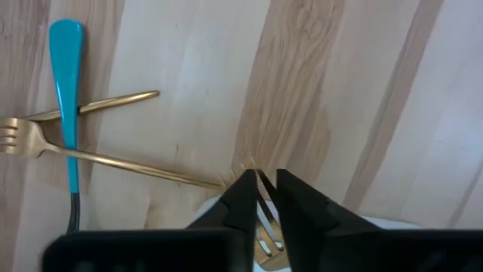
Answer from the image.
- If the picture were flipped upside down, would the turquoise handle @ (x=66, y=33) be above the shiny gold fork @ (x=24, y=143)?
= no
- If this image loads line by line from the top down, which of the shiny gold fork @ (x=24, y=143) or the turquoise handle @ (x=66, y=33) appears on screen first?
= the turquoise handle
- Does hugging the right side of the frame give less or more clearance from the turquoise handle @ (x=66, y=33) than hugging the left side?
= more
